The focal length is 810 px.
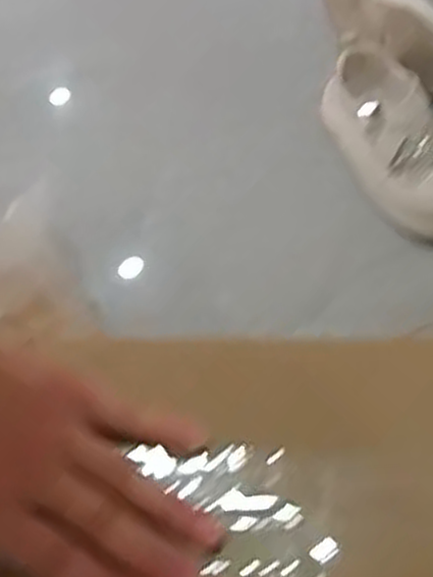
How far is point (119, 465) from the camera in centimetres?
38.1

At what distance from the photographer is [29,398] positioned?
1.284 ft

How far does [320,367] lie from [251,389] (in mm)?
36

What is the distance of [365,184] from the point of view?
89.2 cm

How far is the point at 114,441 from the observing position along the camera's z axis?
1.269ft

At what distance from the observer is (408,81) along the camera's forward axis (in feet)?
2.829

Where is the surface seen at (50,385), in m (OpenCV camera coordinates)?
(-0.075, 0.043, 0.396)

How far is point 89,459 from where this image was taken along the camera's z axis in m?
0.381

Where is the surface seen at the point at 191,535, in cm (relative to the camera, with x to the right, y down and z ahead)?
(-0.9, 10.2, 37.0)

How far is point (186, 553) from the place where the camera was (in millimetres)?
366

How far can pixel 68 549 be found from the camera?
0.368 metres

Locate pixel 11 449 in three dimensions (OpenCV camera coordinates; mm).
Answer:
(-87, 67, 380)

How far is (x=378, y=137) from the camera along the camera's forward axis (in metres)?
0.858
